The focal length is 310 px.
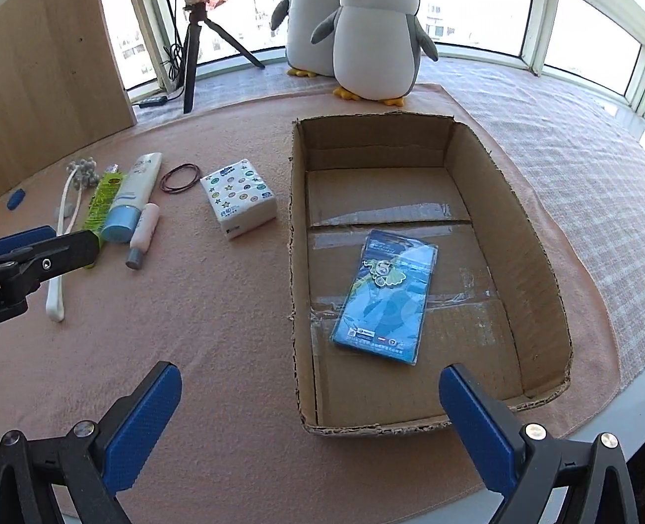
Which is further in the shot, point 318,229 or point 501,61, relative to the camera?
point 501,61

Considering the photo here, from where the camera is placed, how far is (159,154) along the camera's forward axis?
0.342 metres

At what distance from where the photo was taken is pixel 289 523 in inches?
5.70

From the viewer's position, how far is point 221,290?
0.244m

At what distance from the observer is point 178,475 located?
0.527ft

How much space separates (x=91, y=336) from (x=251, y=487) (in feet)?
0.653

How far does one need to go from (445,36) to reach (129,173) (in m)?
0.746

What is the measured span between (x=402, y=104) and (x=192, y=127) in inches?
12.29

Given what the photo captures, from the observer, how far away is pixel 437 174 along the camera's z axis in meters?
0.301

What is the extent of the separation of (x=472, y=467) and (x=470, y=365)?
2.98 inches

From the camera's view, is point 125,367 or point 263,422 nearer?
point 263,422

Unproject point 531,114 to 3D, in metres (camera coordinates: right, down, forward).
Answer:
(0.386, -0.275, 0.419)

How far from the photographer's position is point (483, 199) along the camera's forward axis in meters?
0.246

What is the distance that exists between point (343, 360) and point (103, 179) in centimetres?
38.2

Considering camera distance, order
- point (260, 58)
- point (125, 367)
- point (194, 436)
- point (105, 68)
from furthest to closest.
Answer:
point (260, 58) → point (105, 68) → point (125, 367) → point (194, 436)

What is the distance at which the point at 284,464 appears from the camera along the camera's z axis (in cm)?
16.9

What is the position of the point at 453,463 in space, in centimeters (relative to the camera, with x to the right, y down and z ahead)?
(9.1, 13.5, 16.2)

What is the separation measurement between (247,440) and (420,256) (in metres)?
0.189

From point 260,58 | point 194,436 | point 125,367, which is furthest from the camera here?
point 260,58

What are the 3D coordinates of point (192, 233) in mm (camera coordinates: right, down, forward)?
(-127, -29, 280)

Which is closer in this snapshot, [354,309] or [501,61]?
[354,309]

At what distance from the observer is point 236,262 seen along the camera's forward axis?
0.259m

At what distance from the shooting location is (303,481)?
16.2cm
